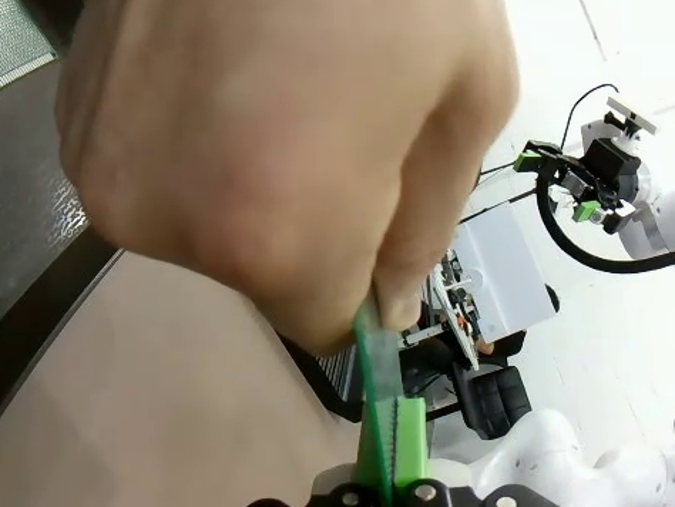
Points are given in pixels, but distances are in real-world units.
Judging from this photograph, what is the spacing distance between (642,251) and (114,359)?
676 millimetres

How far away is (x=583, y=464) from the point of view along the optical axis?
2.214ft

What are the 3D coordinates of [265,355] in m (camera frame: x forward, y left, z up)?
(0.511, 0.073, -0.102)

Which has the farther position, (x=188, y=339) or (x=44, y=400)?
(x=188, y=339)

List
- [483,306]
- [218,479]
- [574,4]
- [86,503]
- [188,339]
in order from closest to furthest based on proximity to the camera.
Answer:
[86,503] < [218,479] < [188,339] < [483,306] < [574,4]

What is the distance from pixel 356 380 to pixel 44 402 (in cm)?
43.6

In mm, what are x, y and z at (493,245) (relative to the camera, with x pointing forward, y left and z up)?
(2501, -776, 45)

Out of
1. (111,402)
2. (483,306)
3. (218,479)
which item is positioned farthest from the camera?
(483,306)

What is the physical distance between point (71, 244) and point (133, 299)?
0.213 feet

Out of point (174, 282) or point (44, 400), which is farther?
point (174, 282)

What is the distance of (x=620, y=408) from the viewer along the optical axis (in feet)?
10.295

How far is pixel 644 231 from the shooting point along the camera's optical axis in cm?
64.0

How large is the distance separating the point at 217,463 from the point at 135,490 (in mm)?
95

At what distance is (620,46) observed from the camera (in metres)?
3.432

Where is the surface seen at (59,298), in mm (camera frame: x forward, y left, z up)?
(291, 174, -26)

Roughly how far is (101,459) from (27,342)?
82 millimetres

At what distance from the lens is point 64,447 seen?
0.249m

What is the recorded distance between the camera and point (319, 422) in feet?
1.846

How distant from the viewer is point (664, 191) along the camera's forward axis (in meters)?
0.623

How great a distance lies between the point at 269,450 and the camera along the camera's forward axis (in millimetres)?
445

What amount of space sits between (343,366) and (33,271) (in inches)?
16.51

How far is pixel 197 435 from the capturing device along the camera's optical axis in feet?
1.195

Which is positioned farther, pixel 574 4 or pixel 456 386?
pixel 574 4
